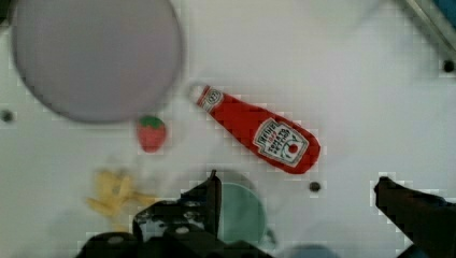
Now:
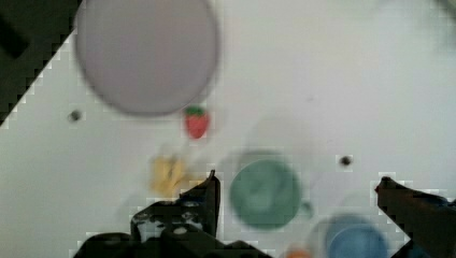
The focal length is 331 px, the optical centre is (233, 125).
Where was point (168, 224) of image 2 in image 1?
on the gripper
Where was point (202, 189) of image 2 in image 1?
on the gripper
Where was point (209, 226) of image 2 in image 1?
on the gripper
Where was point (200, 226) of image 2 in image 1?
on the gripper
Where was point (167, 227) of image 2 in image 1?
on the gripper
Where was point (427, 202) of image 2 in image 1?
on the gripper
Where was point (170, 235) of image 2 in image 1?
on the gripper
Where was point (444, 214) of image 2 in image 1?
on the gripper
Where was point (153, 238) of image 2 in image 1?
on the gripper
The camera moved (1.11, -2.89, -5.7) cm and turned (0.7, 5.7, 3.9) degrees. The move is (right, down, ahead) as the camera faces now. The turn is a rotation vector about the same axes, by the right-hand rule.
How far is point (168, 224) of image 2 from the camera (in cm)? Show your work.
Same point in image 1: it moves with the camera, so can't triangulate
Estimated depth: about 10.7 cm
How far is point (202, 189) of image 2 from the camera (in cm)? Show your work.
Same point in image 1: it moves with the camera, so can't triangulate
Estimated depth: about 13.7 cm
